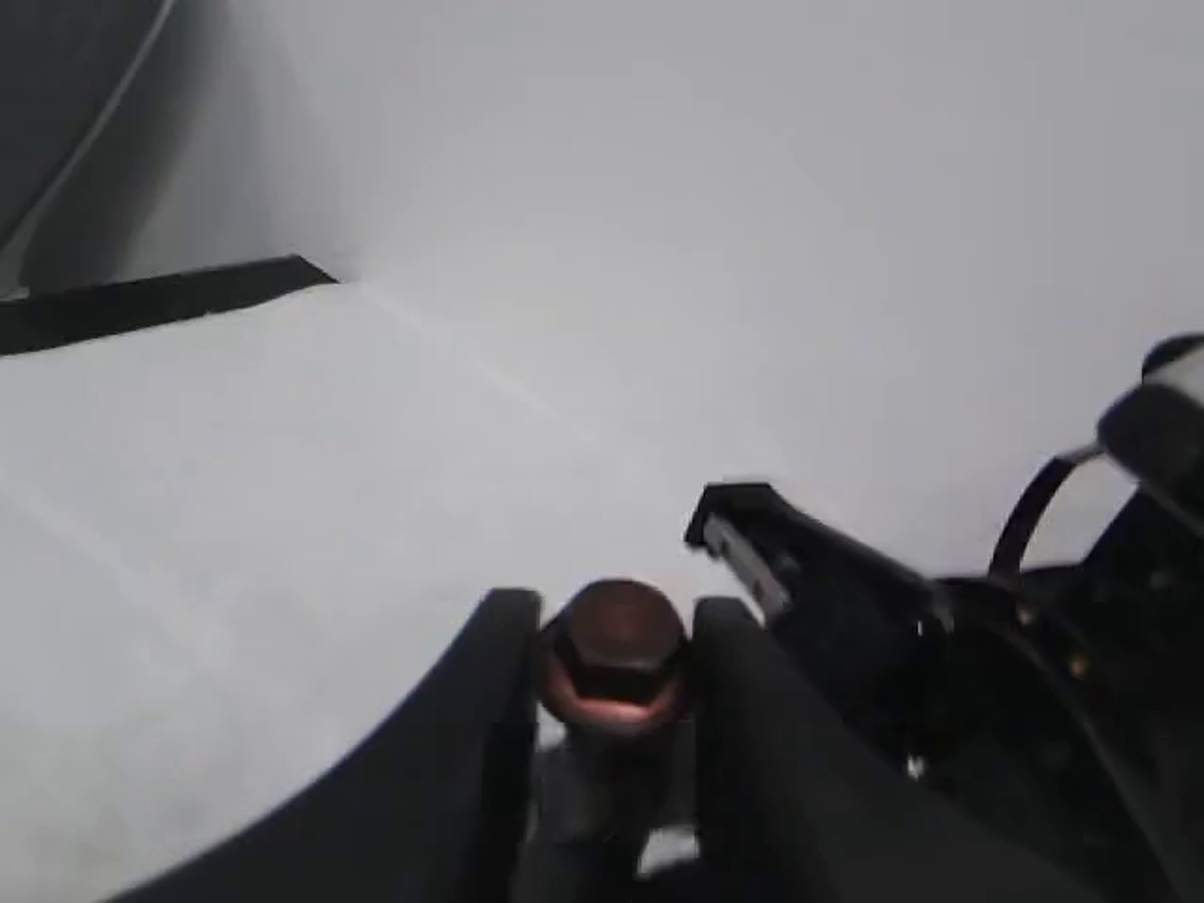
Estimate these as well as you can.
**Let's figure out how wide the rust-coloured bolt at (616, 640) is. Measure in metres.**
0.016 metres

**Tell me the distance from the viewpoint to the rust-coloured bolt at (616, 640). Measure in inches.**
4.2 inches

